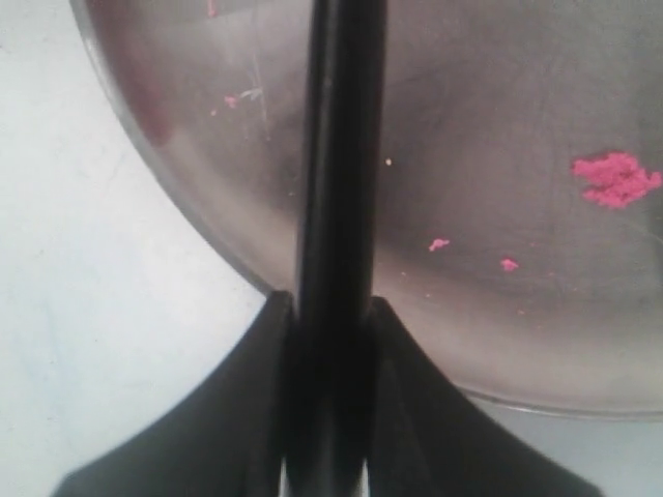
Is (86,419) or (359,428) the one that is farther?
(86,419)

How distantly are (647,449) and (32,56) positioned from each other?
19.9cm

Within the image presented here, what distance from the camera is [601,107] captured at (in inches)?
4.91

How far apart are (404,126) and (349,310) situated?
5.3 cm

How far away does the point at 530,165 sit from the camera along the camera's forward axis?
0.13 meters

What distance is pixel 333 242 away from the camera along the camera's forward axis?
0.10 meters

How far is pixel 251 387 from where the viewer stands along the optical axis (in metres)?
0.08

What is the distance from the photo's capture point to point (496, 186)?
13.1cm

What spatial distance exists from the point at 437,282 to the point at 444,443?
0.07 meters

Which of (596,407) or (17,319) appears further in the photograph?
(17,319)

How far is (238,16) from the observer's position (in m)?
0.13

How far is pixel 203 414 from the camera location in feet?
0.24

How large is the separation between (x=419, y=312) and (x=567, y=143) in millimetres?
56

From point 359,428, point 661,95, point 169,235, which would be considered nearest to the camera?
point 359,428

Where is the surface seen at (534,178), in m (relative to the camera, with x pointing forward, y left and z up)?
(0.130, -0.051, 0.012)

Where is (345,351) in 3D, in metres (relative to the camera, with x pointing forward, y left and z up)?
(0.103, -0.003, -0.025)

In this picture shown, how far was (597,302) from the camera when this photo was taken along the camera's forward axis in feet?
0.44

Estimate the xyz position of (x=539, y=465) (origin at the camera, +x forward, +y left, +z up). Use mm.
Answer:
(62, -25, -29)

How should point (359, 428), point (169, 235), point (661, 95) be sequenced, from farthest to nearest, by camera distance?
point (169, 235)
point (661, 95)
point (359, 428)

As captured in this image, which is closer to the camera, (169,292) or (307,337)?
(307,337)

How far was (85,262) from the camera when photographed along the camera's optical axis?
14.8cm
